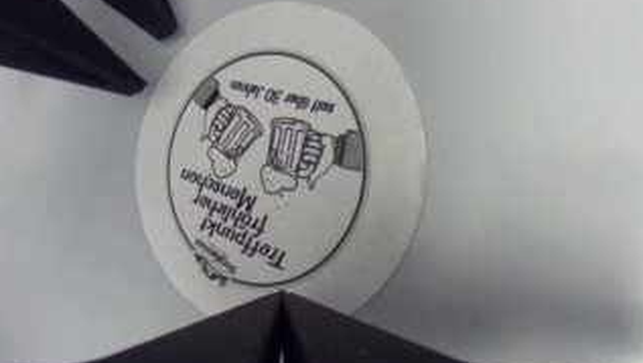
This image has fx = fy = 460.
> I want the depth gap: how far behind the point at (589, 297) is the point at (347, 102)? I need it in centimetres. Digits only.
2.9
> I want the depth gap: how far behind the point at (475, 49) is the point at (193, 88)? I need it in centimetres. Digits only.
3.9
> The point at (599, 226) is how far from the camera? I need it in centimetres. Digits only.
9.5
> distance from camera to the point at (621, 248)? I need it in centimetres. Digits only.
9.3
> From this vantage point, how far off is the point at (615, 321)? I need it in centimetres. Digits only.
9.2
